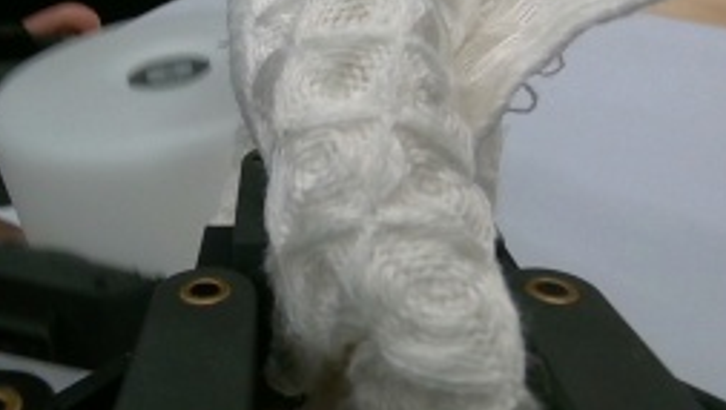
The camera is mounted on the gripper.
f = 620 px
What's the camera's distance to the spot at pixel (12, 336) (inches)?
Approximately 4.5 in.
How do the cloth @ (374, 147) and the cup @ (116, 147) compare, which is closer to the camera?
The cloth.
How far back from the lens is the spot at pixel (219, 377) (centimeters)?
Approximately 6.1 cm.
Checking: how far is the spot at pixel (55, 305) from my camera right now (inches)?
Approximately 4.4 in.
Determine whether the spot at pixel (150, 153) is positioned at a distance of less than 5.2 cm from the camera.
Nope.
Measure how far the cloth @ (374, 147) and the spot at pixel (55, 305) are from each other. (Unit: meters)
Approximately 0.076 m.
